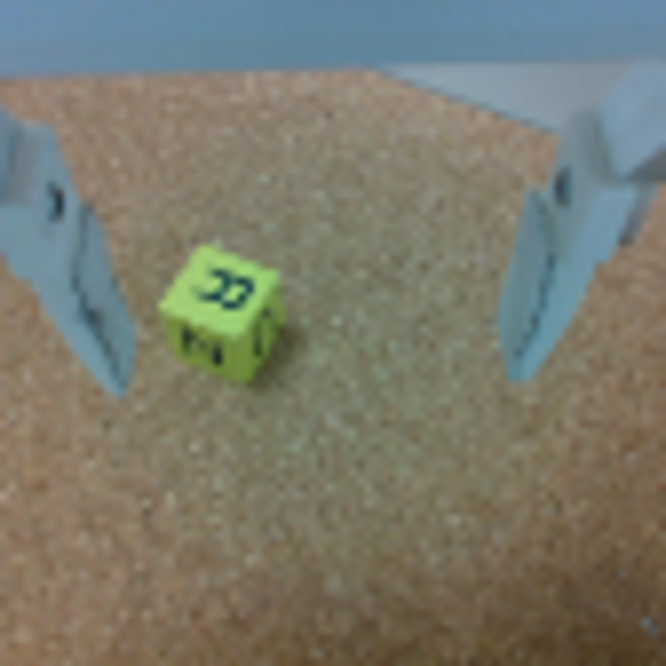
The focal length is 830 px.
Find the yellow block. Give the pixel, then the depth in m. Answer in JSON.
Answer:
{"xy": [218, 313], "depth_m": 0.309}

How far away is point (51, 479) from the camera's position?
312mm

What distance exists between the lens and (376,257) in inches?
14.54

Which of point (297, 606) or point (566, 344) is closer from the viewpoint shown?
point (297, 606)

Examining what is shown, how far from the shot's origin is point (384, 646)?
0.921ft

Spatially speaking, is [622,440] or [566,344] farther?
[566,344]

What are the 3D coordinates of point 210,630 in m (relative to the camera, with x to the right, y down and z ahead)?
(-0.044, 0.100, 0.283)

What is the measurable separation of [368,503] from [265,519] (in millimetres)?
38

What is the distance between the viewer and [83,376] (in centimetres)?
33.5

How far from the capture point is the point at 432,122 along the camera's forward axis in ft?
1.360

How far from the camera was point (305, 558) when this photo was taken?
11.66 inches

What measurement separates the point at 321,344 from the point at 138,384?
0.246ft

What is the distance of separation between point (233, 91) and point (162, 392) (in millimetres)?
175

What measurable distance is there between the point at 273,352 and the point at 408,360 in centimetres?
5.5

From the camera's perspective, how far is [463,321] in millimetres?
352

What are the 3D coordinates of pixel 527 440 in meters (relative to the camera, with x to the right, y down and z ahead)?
(0.072, 0.041, 0.323)

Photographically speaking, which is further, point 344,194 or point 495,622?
point 344,194

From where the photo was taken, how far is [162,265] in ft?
1.199
